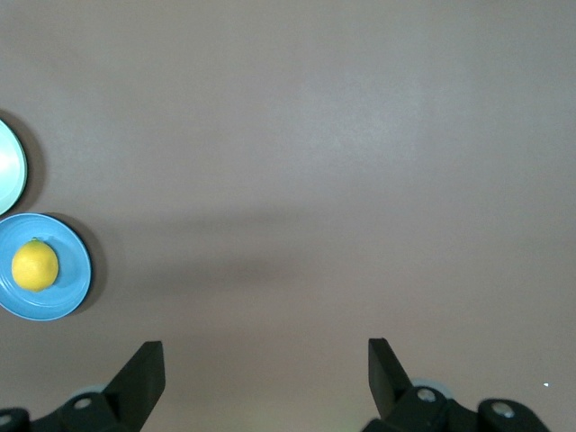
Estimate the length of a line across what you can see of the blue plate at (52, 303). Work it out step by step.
Real span ~ 19.3 cm
Edge pixels: (45, 215), (45, 319)
Span in the image = 319 - 215 = 104 px
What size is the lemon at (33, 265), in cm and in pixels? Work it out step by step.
Real span ~ 7.5 cm
Edge pixels: (18, 250), (51, 283)
Span in the image = sqrt((51 - 18)**2 + (283 - 250)**2) = 47 px
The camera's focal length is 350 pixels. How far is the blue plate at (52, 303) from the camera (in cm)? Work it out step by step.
Distance = focal length * real span / span in the image = 350 * 19.3 / 104 = 65.0 cm
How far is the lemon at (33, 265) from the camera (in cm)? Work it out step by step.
Distance = focal length * real span / span in the image = 350 * 7.5 / 47 = 55.9 cm
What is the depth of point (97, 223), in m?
0.621
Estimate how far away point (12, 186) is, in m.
0.593
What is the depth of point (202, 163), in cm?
59.9
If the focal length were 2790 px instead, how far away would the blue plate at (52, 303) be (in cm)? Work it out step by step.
Distance = focal length * real span / span in the image = 2790 * 19.3 / 104 = 517.8 cm
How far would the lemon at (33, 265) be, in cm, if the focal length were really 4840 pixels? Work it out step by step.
Distance = focal length * real span / span in the image = 4840 * 7.5 / 47 = 772.3 cm
